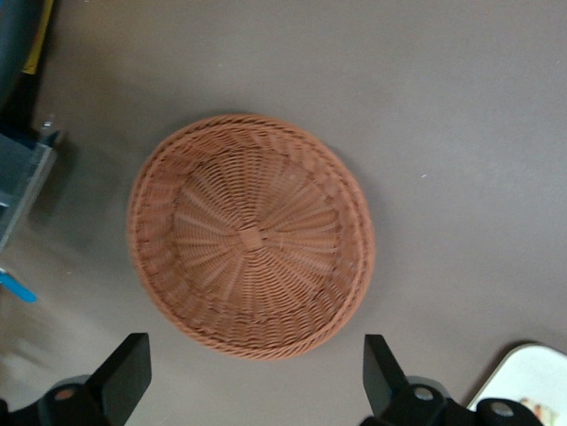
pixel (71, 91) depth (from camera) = 48 centimetres
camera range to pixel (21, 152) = 43 centimetres
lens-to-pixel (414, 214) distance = 42 centimetres
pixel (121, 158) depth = 48 centimetres
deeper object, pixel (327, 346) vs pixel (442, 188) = Pixel (327, 346)
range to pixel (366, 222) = 38 centimetres
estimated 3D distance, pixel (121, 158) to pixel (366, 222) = 33 centimetres
